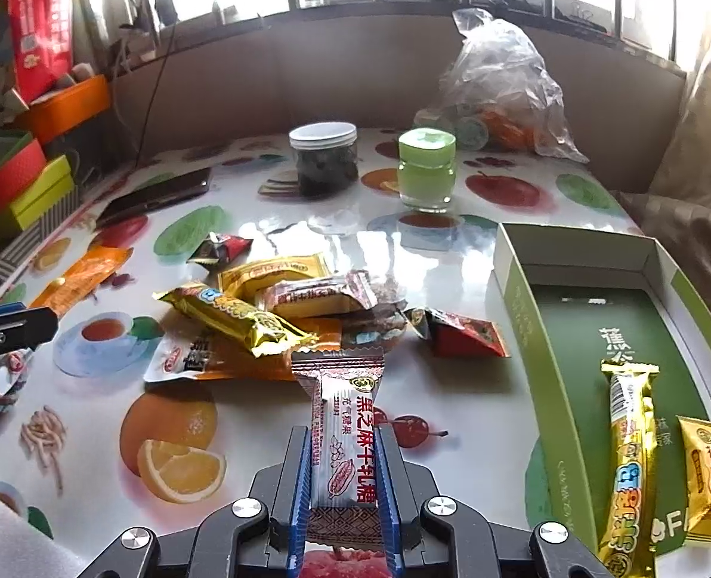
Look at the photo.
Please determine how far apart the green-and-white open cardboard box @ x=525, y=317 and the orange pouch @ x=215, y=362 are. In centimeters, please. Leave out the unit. 18.0
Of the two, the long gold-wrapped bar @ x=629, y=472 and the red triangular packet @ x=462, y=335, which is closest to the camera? long gold-wrapped bar
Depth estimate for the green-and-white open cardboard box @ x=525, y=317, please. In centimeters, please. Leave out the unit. 19.1
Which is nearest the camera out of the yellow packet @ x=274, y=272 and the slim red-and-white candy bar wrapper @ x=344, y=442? slim red-and-white candy bar wrapper
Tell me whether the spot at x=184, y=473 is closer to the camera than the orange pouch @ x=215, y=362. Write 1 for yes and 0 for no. 1
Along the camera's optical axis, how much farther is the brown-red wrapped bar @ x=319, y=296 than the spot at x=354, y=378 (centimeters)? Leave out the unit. 9.5
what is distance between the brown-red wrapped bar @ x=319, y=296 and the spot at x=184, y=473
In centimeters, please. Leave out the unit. 12.8
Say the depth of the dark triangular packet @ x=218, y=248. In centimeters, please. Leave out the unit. 26.6
